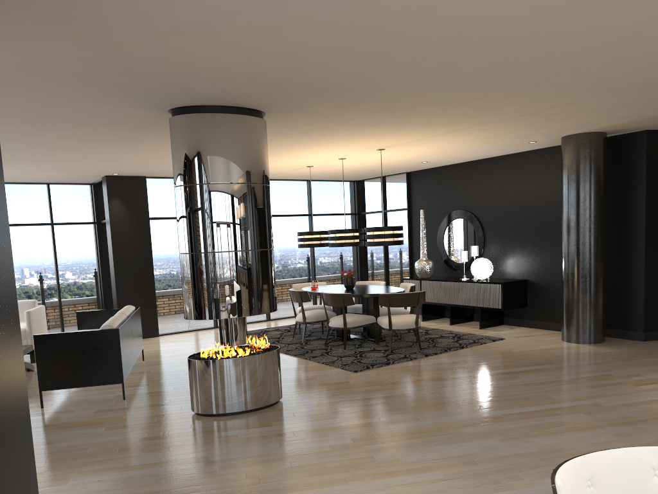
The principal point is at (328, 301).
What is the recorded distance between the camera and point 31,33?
3.06m

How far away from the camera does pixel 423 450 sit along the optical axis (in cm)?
412

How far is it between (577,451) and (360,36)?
10.2ft

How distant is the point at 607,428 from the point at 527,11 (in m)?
3.06

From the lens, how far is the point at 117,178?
9.28 metres

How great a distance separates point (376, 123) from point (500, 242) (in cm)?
408

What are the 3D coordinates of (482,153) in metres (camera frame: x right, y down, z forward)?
(2.36, -2.27, 8.73)

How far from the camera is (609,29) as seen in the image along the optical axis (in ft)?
11.3

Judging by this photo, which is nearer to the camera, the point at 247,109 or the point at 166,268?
the point at 247,109

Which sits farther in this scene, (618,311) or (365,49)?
(618,311)

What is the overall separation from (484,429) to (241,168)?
300 cm

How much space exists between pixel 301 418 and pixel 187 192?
2202 mm

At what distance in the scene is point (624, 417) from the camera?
462cm

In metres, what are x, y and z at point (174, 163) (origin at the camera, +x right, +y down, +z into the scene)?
(-1.35, -1.21, 4.97)

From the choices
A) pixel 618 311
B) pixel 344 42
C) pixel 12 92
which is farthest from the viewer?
pixel 618 311

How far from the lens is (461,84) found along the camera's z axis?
4564mm

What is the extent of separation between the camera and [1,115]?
15.9 feet

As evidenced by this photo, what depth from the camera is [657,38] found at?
12.0 feet

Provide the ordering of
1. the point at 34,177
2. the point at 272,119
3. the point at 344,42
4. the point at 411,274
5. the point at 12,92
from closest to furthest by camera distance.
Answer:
the point at 344,42 < the point at 12,92 < the point at 272,119 < the point at 34,177 < the point at 411,274

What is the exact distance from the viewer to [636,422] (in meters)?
4.49

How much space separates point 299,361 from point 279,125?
2.98 meters

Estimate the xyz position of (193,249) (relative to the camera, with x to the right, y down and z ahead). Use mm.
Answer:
(-1192, -457, 4976)
